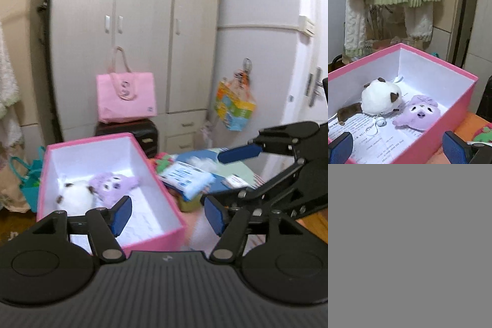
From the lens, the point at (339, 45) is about 64.4 inches away.
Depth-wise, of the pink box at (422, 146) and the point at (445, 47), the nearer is the pink box at (422, 146).
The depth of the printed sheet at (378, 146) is 14.1 inches.
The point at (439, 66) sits 17.3 inches from the camera.
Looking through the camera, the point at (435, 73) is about 17.8 inches away.
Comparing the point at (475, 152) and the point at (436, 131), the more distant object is the point at (436, 131).
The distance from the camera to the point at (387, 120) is 16.4 inches.
